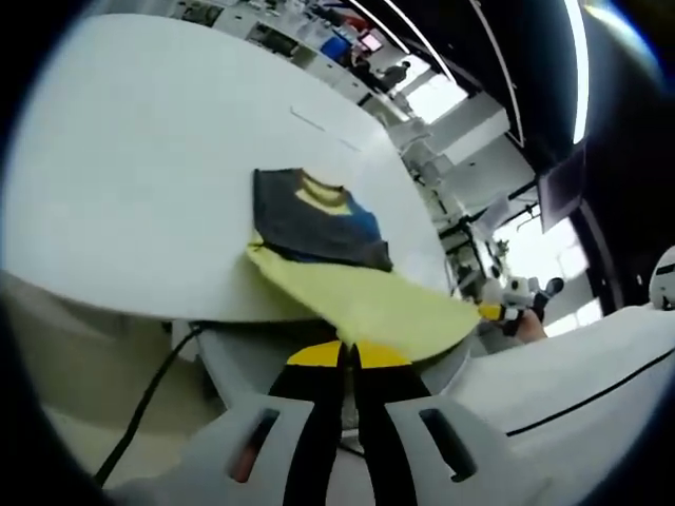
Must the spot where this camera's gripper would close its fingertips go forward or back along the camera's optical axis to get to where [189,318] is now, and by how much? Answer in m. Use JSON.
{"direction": "forward", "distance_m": 0.066}

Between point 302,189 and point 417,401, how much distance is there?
413 millimetres

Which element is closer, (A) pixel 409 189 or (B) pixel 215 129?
(B) pixel 215 129

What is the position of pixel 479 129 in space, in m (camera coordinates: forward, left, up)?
(3.332, -2.584, 2.332)

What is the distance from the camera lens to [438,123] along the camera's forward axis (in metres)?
3.946

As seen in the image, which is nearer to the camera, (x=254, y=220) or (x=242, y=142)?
(x=254, y=220)

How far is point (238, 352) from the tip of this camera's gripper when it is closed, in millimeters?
168

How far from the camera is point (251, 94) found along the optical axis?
46.2cm

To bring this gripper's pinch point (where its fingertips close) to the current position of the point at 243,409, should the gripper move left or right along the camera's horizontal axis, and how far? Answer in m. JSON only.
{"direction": "left", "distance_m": 0.031}

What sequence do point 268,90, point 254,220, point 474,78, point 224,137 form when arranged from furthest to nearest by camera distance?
point 474,78 > point 268,90 > point 224,137 > point 254,220

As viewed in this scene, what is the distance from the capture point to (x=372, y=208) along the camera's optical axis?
1.996ft

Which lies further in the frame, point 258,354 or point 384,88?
point 384,88

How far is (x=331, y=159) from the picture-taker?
579 millimetres

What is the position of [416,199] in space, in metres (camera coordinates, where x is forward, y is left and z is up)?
(0.968, -0.316, 0.224)

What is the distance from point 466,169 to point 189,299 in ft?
18.300

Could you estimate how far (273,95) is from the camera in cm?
53.9

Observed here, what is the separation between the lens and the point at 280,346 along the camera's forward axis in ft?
0.863

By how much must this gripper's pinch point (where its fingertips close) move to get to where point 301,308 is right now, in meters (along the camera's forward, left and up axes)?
(0.182, 0.062, -0.034)

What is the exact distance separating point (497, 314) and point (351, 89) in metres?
2.682

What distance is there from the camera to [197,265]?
22.4 centimetres

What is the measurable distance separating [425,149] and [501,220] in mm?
2743

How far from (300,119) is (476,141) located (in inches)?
177.45

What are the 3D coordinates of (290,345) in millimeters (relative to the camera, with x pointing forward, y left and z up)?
(275, 75, -130)

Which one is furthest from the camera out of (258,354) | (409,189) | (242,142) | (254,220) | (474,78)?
(474,78)

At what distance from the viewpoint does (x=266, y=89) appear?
20.71 inches

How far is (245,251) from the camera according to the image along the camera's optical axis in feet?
0.925

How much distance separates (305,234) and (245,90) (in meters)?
0.467
